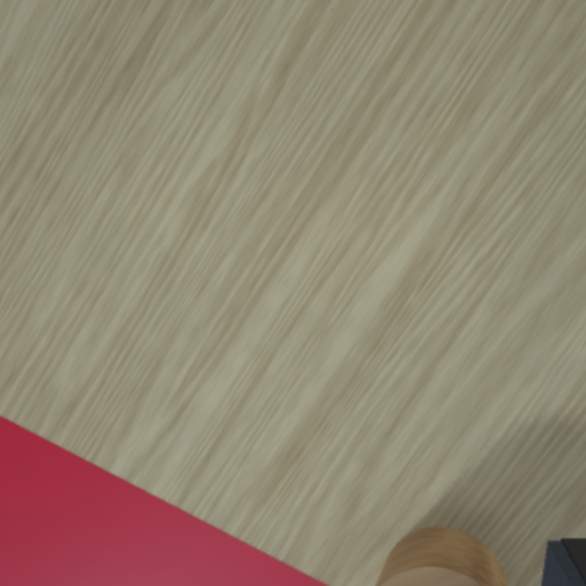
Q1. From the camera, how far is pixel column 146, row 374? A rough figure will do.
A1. Roughly 24 centimeters.

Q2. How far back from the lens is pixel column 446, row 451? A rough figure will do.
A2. Roughly 20 centimeters.

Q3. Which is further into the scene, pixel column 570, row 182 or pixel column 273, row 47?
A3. Pixel column 273, row 47.

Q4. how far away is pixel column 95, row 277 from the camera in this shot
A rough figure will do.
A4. Roughly 24 centimeters.

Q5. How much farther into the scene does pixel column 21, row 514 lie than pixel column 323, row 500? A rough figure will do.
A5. Roughly 4 centimeters.

